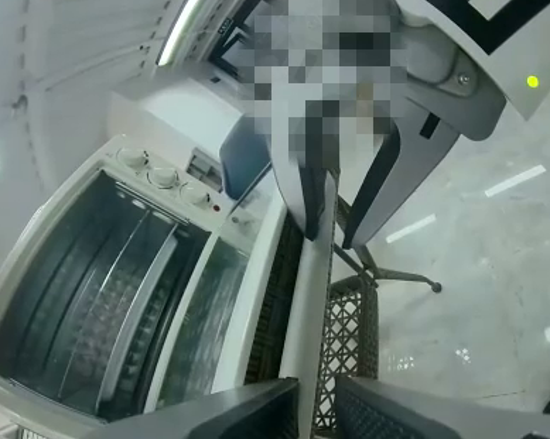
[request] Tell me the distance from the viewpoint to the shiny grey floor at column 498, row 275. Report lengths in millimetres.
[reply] ~387 millimetres.
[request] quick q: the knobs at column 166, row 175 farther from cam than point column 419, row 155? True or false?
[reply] True.
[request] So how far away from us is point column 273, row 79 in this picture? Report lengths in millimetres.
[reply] ~101 millimetres.
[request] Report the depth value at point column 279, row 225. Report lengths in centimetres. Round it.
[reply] ~16 centimetres.
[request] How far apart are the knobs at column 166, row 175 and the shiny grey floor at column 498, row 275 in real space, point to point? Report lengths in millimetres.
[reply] ~810 millimetres.
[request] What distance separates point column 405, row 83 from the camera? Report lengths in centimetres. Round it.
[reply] ~8 centimetres.
